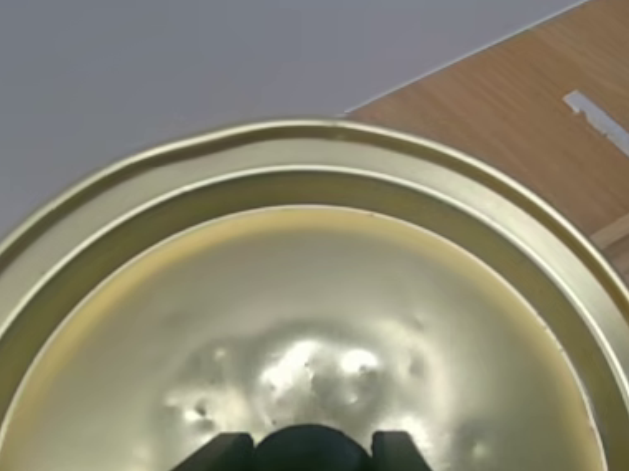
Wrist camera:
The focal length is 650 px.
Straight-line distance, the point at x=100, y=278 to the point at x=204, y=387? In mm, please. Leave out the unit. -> 34
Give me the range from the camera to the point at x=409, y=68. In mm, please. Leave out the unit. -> 368
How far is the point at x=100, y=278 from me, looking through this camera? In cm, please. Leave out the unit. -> 14.9
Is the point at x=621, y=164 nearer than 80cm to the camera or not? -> Yes
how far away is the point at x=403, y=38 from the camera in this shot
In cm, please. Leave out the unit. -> 34.8
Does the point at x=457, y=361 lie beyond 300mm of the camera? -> No
